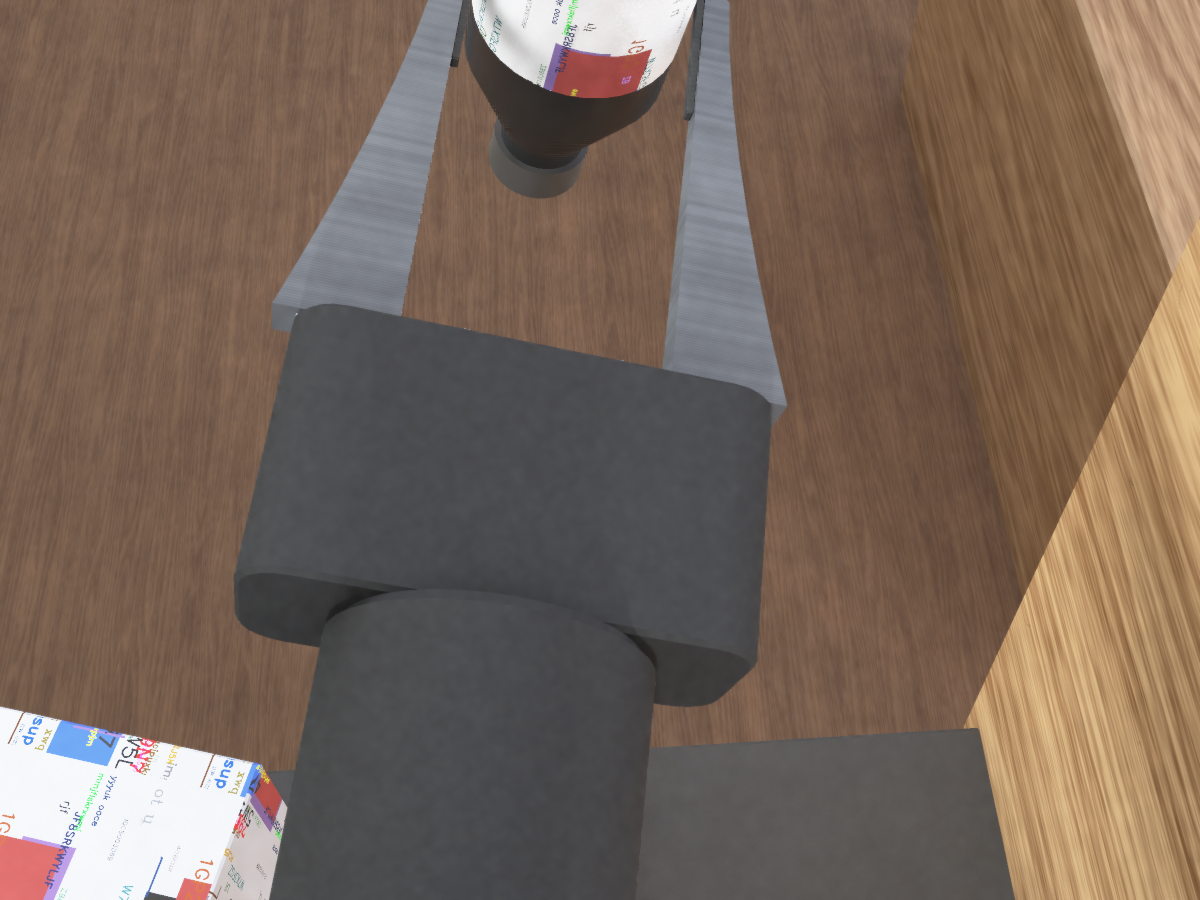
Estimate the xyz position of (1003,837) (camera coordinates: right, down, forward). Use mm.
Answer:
(169, 162, 607)

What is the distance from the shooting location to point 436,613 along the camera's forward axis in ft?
0.889

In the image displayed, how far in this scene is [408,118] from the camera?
13.77 inches

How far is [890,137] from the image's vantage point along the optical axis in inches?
70.22

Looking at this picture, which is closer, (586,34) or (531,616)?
(531,616)

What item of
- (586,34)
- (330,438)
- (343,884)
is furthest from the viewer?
(586,34)

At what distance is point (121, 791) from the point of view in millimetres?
410

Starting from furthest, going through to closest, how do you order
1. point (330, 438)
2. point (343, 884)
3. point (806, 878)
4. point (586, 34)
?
point (806, 878) → point (586, 34) → point (330, 438) → point (343, 884)

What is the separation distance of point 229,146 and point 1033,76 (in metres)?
0.992

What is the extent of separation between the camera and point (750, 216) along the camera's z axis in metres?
1.718

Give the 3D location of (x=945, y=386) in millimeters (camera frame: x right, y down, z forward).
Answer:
(375, -69, 1574)

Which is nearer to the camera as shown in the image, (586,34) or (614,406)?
(614,406)

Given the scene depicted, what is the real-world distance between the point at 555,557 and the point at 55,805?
20.2 cm

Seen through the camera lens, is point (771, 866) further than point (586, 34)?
Yes

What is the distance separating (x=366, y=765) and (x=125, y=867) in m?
0.173

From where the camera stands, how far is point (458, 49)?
0.364 m

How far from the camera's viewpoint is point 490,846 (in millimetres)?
252

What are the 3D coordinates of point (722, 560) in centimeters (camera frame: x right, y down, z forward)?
(2.5, 2.3, 29.8)

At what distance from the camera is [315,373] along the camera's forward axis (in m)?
0.297

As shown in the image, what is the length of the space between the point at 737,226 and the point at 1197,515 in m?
0.151

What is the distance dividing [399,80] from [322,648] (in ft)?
0.477

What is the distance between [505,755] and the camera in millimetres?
259

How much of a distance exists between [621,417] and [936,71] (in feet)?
4.736
